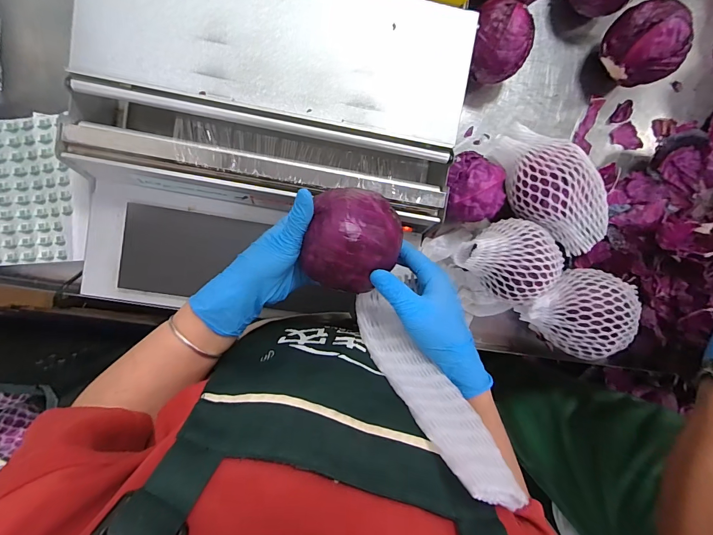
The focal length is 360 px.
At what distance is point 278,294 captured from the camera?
0.386m

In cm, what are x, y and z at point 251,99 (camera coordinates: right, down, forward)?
(-13.0, -20.9, 45.2)

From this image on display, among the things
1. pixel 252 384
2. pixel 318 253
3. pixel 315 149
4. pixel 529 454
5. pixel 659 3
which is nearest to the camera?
pixel 252 384

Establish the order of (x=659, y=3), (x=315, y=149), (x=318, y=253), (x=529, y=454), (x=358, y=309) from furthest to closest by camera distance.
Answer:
(x=529, y=454) → (x=659, y=3) → (x=315, y=149) → (x=358, y=309) → (x=318, y=253)

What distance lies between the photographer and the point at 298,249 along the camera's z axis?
359 millimetres

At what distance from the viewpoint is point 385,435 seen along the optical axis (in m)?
0.281

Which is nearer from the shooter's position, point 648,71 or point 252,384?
point 252,384

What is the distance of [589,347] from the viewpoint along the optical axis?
0.524 meters

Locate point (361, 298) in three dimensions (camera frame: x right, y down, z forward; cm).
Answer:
(0.5, 3.5, 40.9)

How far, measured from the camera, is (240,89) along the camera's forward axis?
0.451 m

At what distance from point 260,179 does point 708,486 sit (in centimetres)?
59.3

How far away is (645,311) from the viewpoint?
2.097ft

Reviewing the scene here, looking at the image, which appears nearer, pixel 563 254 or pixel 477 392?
pixel 477 392

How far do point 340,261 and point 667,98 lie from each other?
712 mm

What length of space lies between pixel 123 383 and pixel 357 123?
394 millimetres

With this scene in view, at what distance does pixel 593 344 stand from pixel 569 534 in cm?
35.2

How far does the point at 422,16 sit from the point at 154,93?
0.350 meters

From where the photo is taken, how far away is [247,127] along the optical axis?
0.458 metres

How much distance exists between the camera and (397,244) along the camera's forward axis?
36.9 centimetres

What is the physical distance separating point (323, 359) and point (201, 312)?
0.420 feet

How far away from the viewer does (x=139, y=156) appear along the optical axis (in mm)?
454

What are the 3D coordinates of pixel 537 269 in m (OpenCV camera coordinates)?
(0.254, 0.003, 0.509)

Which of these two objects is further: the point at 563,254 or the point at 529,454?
the point at 529,454
